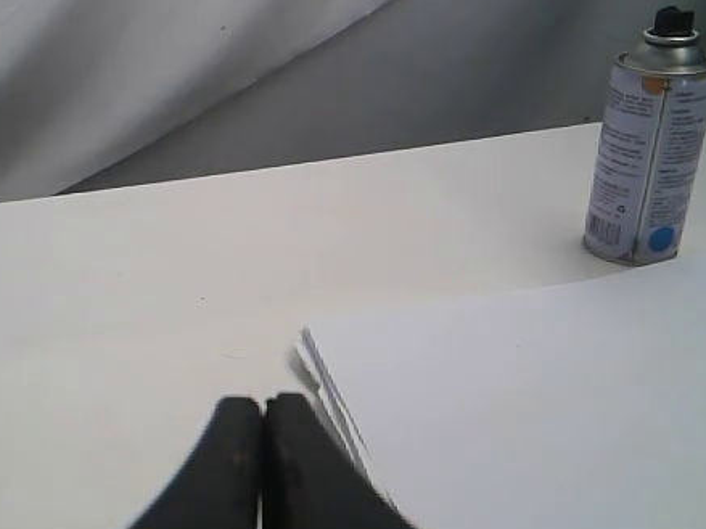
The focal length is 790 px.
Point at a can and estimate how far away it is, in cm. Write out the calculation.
Location: (648, 148)
Opposite edges: (620, 264), (680, 9)
Apparent span = √((680 - 620)² + (264 - 9)²) = 262 px
True span ≈ 16.4 cm
Depth = focal length · true span / apparent span = 790 · 16.4 / 262 = 49.5 cm
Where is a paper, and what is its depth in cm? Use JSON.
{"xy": [549, 423], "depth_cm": 40.2}
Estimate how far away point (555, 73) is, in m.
1.21
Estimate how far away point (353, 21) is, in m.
1.06
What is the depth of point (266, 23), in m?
1.02
